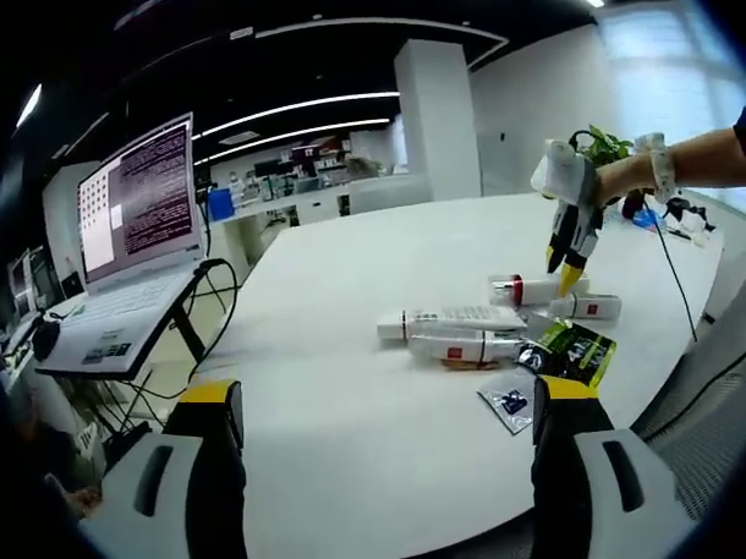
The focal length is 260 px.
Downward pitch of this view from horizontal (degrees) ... 25
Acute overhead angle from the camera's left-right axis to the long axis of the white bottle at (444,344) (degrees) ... 18
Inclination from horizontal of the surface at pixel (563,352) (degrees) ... 3
